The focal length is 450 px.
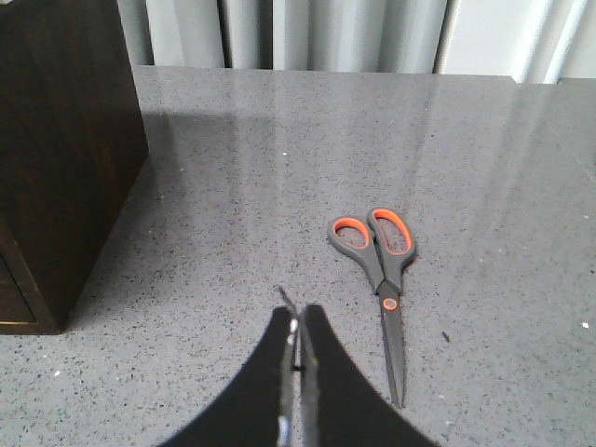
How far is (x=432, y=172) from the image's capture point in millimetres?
516

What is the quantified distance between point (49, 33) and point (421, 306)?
335mm

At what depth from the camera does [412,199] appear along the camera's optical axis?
1.568 ft

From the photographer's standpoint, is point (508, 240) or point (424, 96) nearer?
point (508, 240)

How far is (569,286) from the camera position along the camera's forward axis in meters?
0.390

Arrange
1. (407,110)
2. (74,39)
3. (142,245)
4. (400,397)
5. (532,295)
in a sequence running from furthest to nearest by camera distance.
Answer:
(407,110) → (142,245) → (532,295) → (74,39) → (400,397)

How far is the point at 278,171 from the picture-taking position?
51.1 cm

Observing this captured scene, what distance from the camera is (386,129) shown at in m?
0.589

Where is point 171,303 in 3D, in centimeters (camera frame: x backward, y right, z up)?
(-36.6, -10.4, -7.1)

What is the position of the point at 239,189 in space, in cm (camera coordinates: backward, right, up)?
(-48.3, -6.6, 2.6)

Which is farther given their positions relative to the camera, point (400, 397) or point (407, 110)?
point (407, 110)

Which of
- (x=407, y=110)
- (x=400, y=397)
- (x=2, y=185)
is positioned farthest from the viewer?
(x=407, y=110)

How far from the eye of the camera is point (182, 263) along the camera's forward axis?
1.309ft

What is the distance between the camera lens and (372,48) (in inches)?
28.23

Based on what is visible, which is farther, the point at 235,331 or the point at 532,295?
the point at 532,295

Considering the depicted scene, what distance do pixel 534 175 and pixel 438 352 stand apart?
28.1 cm

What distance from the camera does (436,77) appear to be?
0.713m

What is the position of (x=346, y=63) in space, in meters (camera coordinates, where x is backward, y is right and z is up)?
(-0.726, 0.072, 0.238)

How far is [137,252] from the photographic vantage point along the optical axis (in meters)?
0.407

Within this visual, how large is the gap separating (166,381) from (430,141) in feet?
1.356

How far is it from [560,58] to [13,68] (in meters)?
0.704

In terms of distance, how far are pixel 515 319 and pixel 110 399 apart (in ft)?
0.993

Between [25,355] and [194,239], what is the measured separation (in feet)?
0.511
